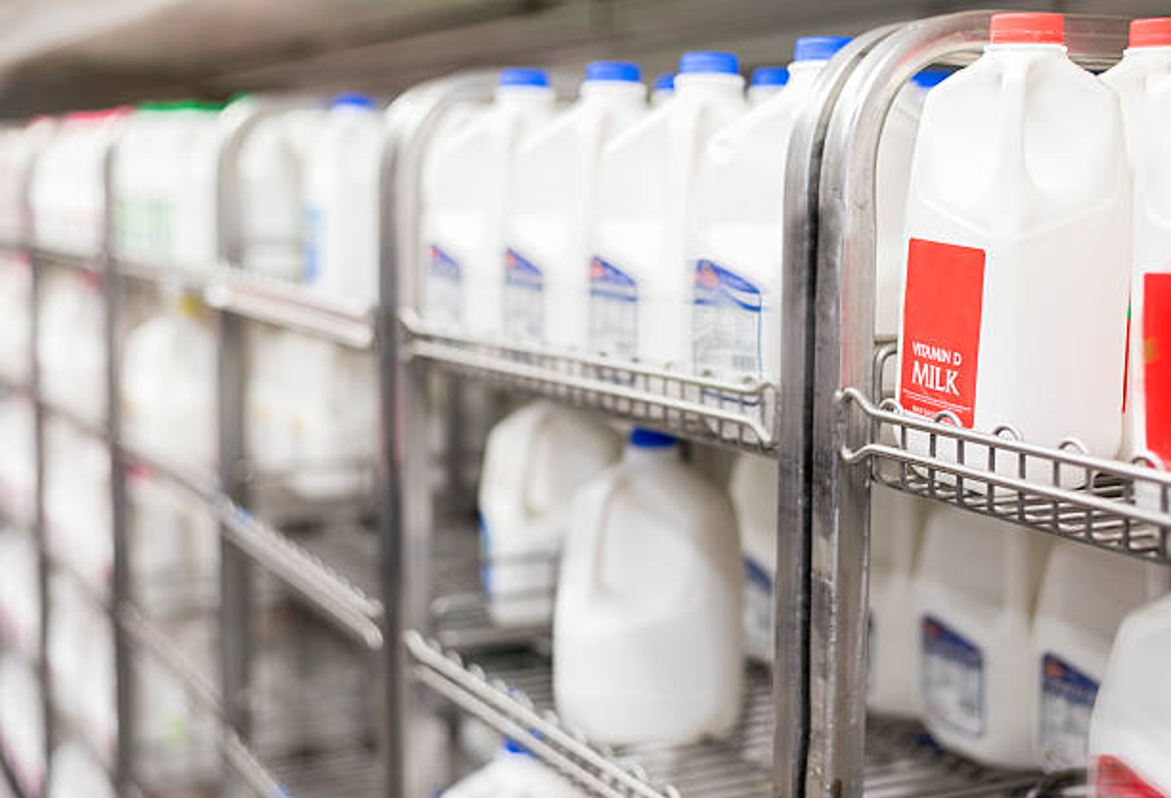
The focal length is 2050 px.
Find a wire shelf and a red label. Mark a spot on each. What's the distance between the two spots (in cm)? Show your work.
Wire shelf: at (615, 387), depth ≈ 143.8 cm
Red label: at (942, 330), depth ≈ 116.9 cm
Difference across the image ≈ 18.5 cm
Depth difference = 143.8 - 116.9 = 26.9 cm
Total distance = sqrt(difference across the image^2 + depth difference^2) = sqrt(18.5^2 + 26.9^2) = 32.6 cm
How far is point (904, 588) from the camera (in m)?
1.568
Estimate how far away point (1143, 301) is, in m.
1.100
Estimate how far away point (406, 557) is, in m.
1.821
